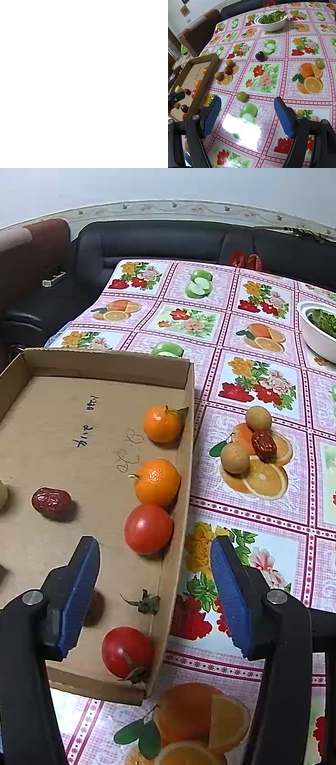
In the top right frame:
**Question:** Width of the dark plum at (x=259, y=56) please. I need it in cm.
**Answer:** Approximately 2.8cm

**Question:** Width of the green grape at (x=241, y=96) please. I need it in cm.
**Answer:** Approximately 2.4cm

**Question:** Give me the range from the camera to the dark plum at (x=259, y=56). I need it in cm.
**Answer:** Approximately 27.9cm

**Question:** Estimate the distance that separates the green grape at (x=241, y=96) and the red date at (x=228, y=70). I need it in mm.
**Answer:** Approximately 117mm

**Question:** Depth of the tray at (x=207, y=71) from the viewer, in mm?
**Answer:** Approximately 317mm

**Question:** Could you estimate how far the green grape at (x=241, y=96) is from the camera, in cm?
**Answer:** Approximately 21.9cm

